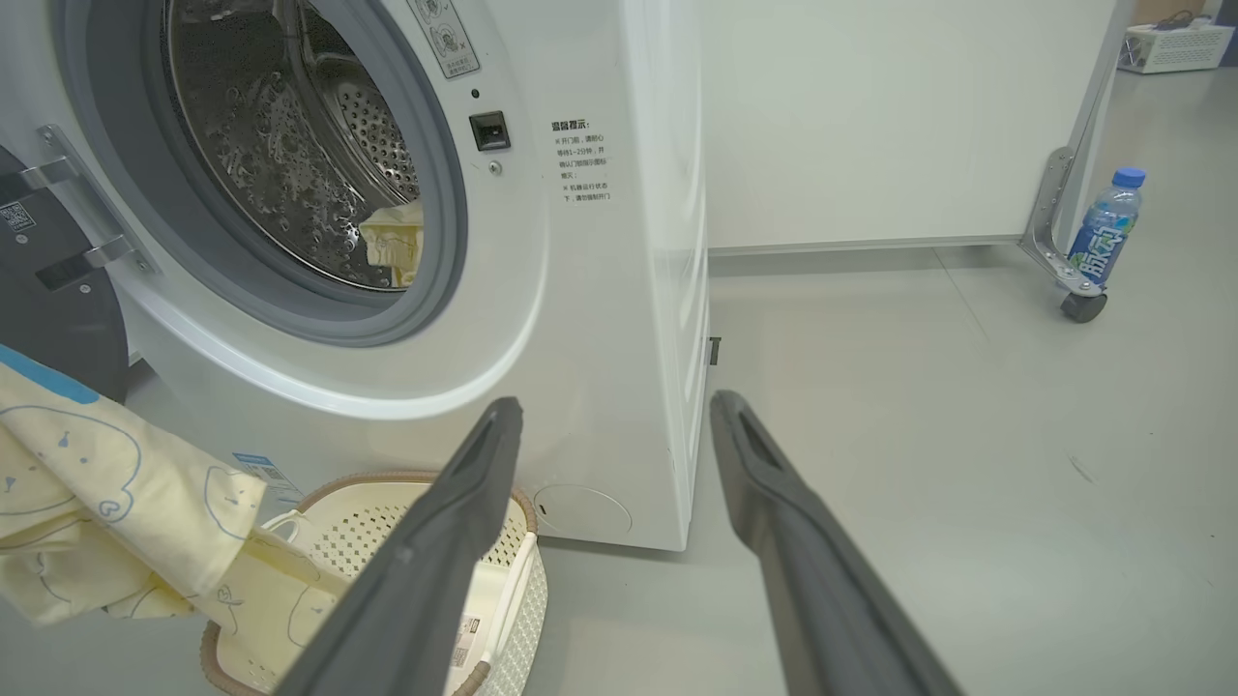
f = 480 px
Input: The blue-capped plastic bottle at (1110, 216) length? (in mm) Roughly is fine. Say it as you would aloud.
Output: One hundred seventy-seven millimetres
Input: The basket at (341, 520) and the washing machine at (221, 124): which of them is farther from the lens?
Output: The basket
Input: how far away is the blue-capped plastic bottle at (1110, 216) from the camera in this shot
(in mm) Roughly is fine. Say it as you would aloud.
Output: Seven hundred thirty-nine millimetres
